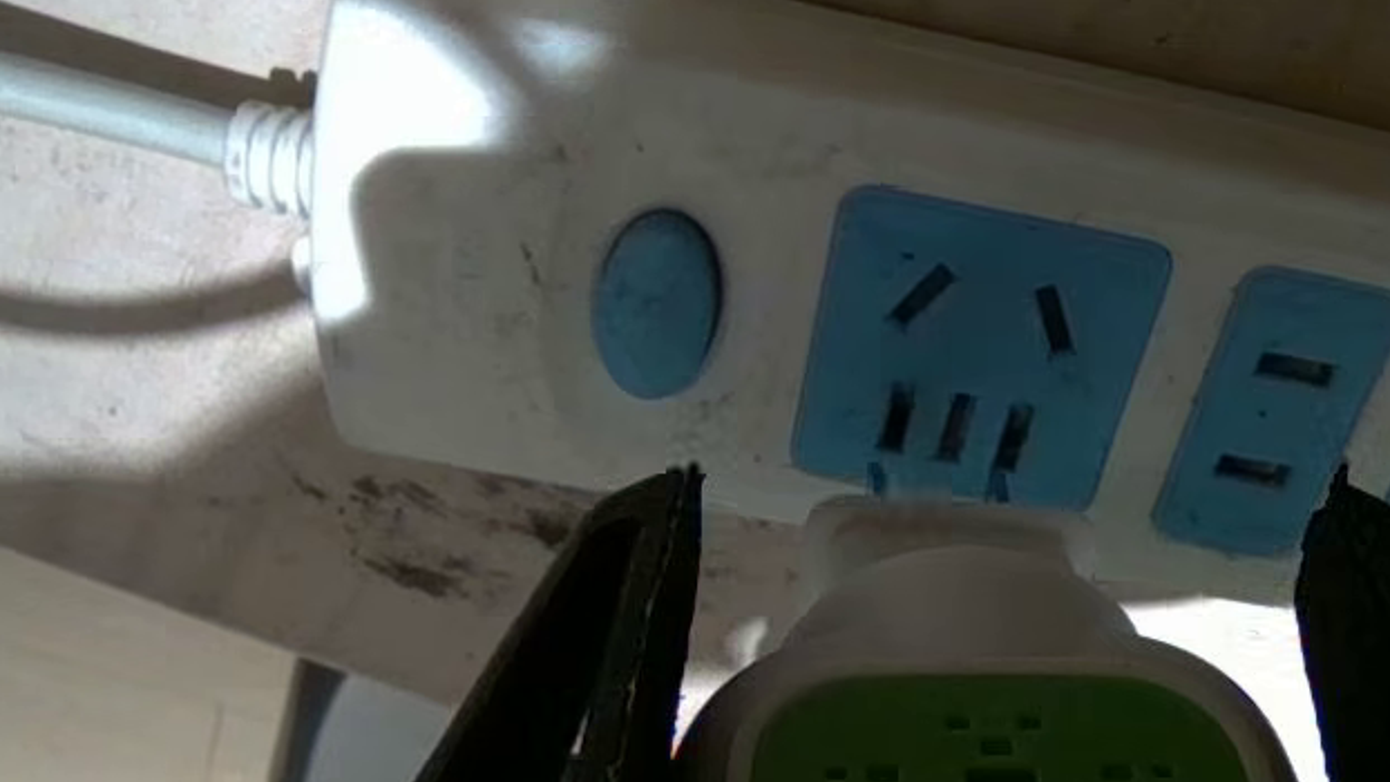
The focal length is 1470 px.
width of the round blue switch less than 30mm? Yes
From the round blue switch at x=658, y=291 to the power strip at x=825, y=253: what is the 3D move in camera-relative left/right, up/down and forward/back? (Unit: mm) Right 17mm / up 3mm / back 3mm
